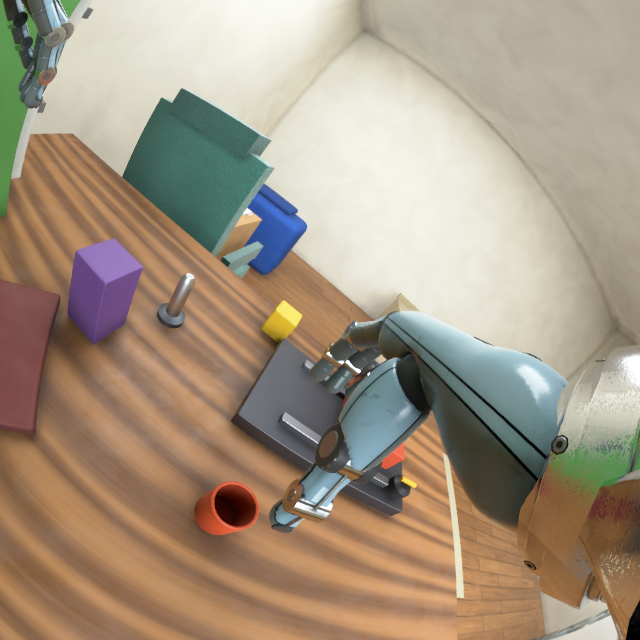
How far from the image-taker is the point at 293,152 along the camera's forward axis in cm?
267.9

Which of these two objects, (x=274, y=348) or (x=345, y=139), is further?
(x=345, y=139)

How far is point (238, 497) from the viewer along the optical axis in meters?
0.24

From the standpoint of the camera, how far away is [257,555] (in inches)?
8.73

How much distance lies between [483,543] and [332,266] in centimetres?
315.0

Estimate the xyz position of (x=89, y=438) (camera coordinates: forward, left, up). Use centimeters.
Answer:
(19.6, 22.5, -11.6)

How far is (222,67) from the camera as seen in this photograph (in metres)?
1.26

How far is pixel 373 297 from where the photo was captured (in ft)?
10.53

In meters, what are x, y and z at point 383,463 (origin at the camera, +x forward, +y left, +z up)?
(0.372, -0.093, -0.210)

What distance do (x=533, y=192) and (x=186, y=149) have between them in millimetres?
3370

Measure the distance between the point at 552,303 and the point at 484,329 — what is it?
1.04 meters

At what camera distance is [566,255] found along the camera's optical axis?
247.5 centimetres

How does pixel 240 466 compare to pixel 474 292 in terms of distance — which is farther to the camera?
pixel 474 292

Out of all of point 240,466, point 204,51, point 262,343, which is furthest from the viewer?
point 204,51

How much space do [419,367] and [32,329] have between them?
14.25 inches

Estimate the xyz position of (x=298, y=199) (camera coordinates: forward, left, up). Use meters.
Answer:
(2.896, 0.234, 1.311)

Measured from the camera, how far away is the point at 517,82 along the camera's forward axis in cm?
121.4

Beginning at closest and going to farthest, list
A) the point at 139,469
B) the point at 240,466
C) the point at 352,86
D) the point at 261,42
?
the point at 139,469 < the point at 240,466 < the point at 261,42 < the point at 352,86

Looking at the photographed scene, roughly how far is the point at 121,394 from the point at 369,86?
128.95 inches

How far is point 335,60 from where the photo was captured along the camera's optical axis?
2.13m

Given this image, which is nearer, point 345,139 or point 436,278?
point 345,139

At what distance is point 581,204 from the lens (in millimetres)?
1773

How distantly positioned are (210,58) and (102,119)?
760mm
